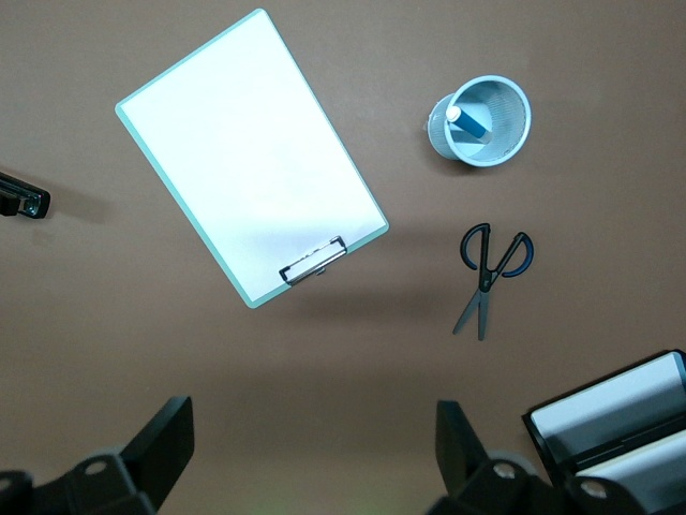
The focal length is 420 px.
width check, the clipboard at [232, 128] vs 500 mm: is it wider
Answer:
no
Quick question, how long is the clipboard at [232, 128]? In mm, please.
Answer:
309 mm
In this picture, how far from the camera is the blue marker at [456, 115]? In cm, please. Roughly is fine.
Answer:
41 cm
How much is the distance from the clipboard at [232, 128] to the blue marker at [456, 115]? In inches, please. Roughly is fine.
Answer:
11 in
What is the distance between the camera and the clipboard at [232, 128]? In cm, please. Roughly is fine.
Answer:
52 cm
